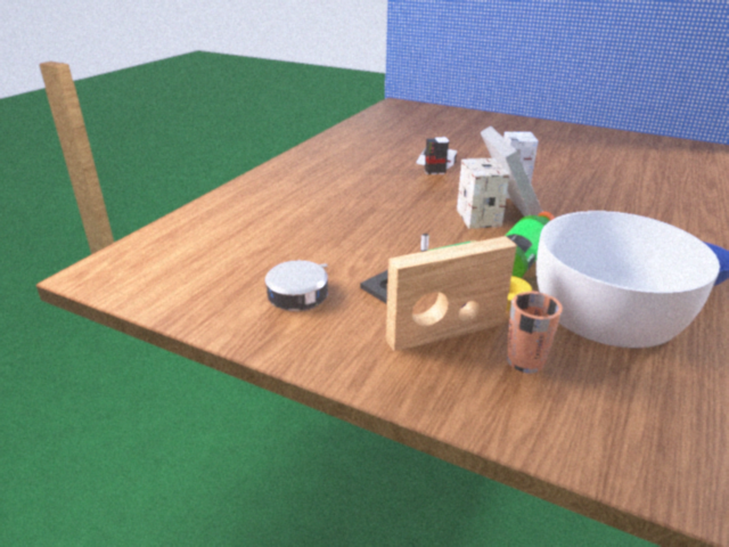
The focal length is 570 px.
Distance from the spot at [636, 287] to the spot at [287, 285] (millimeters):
494
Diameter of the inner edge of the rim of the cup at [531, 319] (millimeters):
47
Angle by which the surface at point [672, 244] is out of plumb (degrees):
2
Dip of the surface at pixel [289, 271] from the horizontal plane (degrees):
0
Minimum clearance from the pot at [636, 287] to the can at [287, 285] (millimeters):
284
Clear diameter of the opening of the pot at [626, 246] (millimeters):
207
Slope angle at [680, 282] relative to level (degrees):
75
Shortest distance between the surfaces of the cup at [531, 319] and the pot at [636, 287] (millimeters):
50
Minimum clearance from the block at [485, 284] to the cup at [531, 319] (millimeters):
45
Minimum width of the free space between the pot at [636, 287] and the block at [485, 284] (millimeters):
54
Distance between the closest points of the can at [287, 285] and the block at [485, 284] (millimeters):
113
